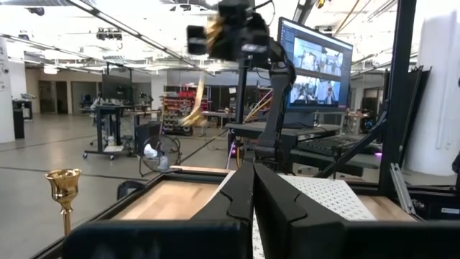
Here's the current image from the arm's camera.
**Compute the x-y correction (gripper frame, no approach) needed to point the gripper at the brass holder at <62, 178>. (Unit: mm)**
193 to the left, 77 down

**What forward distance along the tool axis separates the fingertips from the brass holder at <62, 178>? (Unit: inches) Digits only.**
4.7

